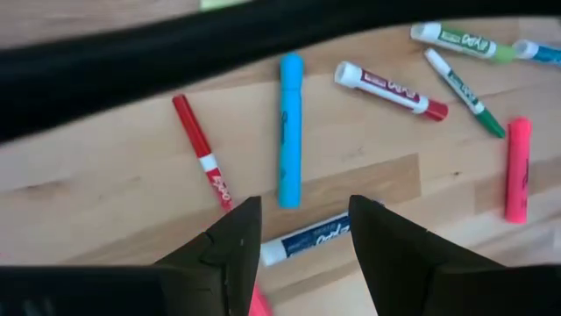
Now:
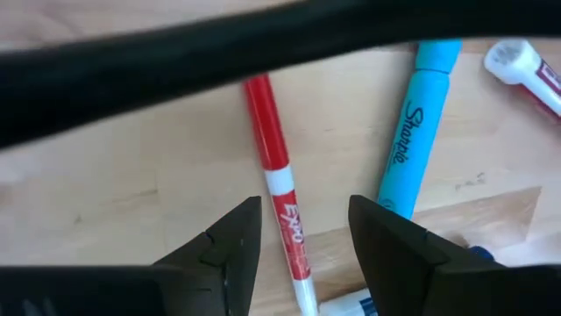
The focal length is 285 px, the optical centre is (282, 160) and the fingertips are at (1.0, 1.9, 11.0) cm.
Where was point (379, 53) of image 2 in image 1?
[253, 86]
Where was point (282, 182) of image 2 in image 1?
[209, 163]
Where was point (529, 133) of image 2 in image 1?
[389, 117]
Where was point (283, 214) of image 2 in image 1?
[213, 182]
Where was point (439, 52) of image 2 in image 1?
[290, 77]
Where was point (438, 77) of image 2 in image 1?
[293, 92]
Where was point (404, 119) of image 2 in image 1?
[280, 119]
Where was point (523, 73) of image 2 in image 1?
[353, 80]
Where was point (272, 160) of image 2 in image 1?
[198, 150]
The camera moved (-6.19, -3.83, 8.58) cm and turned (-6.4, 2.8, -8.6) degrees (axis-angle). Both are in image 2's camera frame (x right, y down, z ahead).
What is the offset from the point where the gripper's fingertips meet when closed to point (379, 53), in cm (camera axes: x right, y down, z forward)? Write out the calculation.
In image 1: (253, 86)
Lens distortion: small
Without the rotation = (253, 86) rotated by (6.4, -2.8, 8.6) degrees = (252, 46)
Disparity in x = 252 - 379 = -127 px
Pixels from centre = 252 - 282 = -30 px
Depth = (focal length * move right - pixels from centre * move ahead) / disparity = (285 * (-6.19) - (-30) * 8.58) / (-127) = (-1764.15 - (-257.4)) / (-127) = -1506.75 / (-127) = 11.9 cm
Right of the camera = (x - centre x) * depth / focal length = (379 - 282) * 11.9 / 285 = 4.1 cm
Down from the camera = (y - centre y) * depth / focal length = (53 - 160) * 11.9 / 285 = -4.5 cm
From the fingertips = (right, down, depth) - fingertips = (4.1, -4.5, 11.9) - (1.0, 1.9, 11.0) = (3.1, -6.4, 0.9) cm
Between the fingers? no
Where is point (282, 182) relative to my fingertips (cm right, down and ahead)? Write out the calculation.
In image 1: (209, 163)
Lens distortion: small
Without the rotation = (209, 163) rotated by (6.4, -2.8, 8.6) degrees = (196, 119)
Disparity in x = 196 - 282 = -86 px
Pixels from centre = 196 - 282 = -86 px
Depth = (focal length * move right - pixels from centre * move ahead) / disparity = (285 * (-6.19) - (-86) * 8.58) / (-86) = (-1764.15 - (-737.88)) / (-86) = -1026.27 / (-86) = 11.9 cm
Right of the camera = (x - centre x) * depth / focal length = (282 - 282) * 11.9 / 285 = 0.0 cm
Down from the camera = (y - centre y) * depth / focal length = (182 - 160) * 11.9 / 285 = 0.9 cm
From the fingertips = (right, down, depth) - fingertips = (0.0, 0.9, 11.9) - (1.0, 1.9, 11.0) = (-1.0, -1.0, 0.9) cm
Between the fingers? maybe
